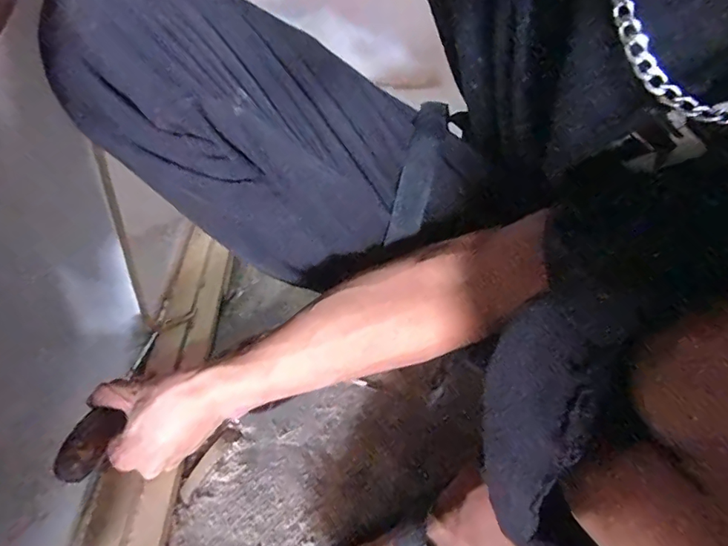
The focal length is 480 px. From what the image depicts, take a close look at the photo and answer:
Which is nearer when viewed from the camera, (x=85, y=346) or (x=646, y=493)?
(x=646, y=493)

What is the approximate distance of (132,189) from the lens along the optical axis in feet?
2.091

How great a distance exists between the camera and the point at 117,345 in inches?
20.54

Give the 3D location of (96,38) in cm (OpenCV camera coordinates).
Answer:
(-15.5, -13.6, 26.9)

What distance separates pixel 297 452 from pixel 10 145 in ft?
1.264

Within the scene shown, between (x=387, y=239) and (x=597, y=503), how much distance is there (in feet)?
0.801

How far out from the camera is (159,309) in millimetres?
571

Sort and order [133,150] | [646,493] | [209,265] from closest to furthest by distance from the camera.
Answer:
1. [646,493]
2. [133,150]
3. [209,265]

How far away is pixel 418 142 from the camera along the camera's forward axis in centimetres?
36.1

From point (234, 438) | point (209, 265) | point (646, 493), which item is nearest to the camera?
point (646, 493)

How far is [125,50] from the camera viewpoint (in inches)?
10.78

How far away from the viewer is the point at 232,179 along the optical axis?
34.6 cm

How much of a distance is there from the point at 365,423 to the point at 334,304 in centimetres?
21.5

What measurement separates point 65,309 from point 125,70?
0.315m

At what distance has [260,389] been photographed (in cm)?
36.1

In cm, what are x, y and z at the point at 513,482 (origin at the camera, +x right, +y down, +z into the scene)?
(6.2, 8.8, 20.3)

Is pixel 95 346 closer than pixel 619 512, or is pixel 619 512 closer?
pixel 619 512

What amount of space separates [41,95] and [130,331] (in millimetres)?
254

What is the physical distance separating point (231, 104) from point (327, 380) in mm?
202

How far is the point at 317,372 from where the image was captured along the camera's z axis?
1.141 ft

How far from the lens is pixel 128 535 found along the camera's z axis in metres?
0.369

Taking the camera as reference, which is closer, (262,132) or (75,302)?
(262,132)

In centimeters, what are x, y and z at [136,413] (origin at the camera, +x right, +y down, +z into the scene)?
(-18.1, 11.2, 37.1)
